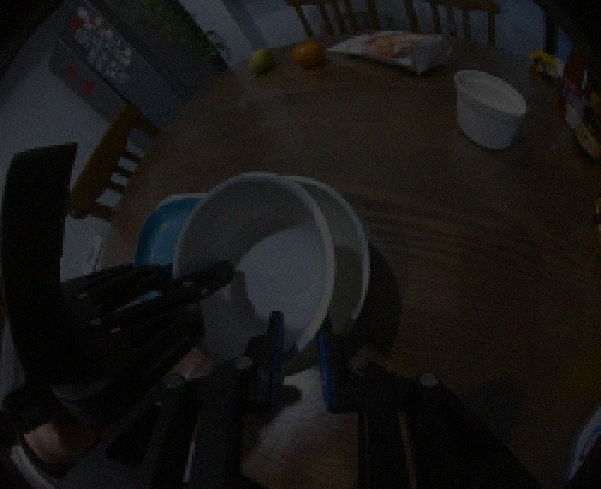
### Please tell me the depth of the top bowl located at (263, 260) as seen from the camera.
I'd estimate 16.9 cm.

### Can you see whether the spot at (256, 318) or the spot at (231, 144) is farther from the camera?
The spot at (231, 144) sits farther back.

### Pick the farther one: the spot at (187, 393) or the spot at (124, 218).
My answer is the spot at (124, 218).

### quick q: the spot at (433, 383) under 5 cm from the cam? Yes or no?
No

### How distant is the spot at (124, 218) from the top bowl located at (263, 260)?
About 41.6 cm apart.

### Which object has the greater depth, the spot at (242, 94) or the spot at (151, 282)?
The spot at (242, 94) is the more distant one.

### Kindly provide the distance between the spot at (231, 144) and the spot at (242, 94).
Around 17.2 cm.

